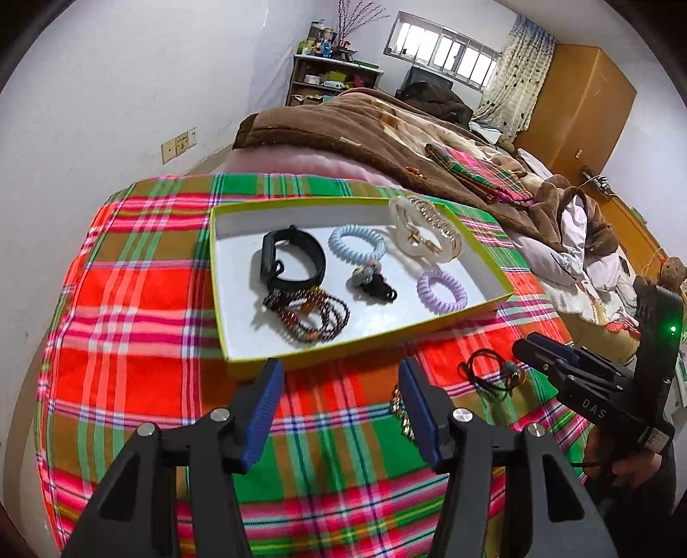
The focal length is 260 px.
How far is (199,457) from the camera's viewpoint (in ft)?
0.181

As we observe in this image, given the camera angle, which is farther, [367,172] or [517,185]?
[517,185]

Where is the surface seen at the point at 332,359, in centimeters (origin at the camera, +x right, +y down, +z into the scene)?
(-0.5, 4.5, 18.0)

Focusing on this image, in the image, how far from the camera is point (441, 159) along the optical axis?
0.663 m

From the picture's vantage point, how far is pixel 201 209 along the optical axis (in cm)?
24.9

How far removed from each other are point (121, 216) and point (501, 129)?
9.516 ft

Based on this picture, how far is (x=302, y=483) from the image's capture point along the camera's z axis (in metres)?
0.126

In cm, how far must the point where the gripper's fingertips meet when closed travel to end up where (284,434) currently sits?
6.1

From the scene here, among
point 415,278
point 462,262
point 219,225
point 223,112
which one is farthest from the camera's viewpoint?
point 223,112

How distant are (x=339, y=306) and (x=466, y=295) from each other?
134 millimetres

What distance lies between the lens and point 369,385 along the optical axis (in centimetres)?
17.6

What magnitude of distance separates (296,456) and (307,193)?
278 millimetres

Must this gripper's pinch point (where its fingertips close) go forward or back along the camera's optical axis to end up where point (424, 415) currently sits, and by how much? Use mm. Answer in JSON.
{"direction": "back", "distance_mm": 50}

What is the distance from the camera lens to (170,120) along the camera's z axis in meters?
0.730

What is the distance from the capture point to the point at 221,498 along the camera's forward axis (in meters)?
0.044

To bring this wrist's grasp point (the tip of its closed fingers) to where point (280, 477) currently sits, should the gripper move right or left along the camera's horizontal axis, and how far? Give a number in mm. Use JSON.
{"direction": "left", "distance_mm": 34}

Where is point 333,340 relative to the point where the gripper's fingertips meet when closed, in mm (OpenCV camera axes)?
(-4, -3, 58)

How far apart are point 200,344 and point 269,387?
9.3 cm

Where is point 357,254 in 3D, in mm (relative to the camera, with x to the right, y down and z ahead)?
(16, -38, 241)

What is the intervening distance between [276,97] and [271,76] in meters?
0.239

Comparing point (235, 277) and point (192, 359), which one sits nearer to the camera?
point (192, 359)

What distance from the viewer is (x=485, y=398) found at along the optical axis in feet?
0.613

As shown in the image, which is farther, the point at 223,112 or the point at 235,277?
the point at 223,112

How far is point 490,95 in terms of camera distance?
5.417 feet

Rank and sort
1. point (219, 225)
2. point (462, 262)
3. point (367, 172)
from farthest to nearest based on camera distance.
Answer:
point (367, 172)
point (462, 262)
point (219, 225)

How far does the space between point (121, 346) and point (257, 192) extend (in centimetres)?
22.5

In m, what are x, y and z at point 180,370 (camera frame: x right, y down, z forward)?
(-0.105, 0.049, 0.146)
